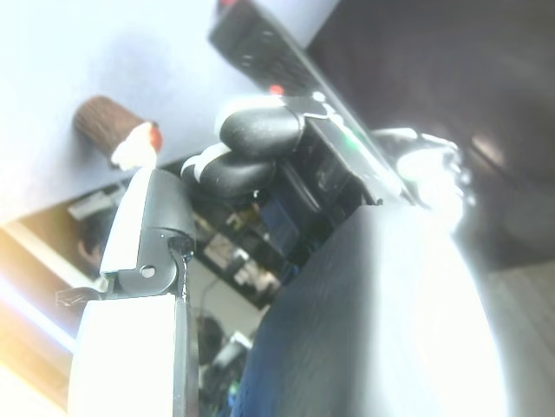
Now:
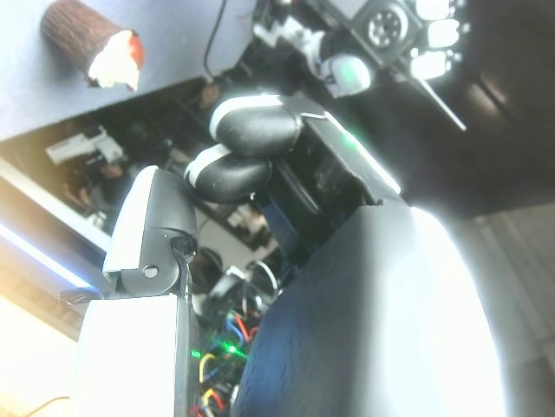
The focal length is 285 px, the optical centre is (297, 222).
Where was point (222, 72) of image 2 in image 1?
hidden
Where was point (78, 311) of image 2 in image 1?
hidden
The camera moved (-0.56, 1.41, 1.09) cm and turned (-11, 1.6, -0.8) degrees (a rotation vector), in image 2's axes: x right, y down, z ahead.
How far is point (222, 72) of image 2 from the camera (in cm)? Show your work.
In image 1: hidden, so can't triangulate
Estimated depth ≈ 62.1 cm
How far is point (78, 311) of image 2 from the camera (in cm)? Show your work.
In image 1: hidden, so can't triangulate
Estimated depth ≈ 41.3 cm
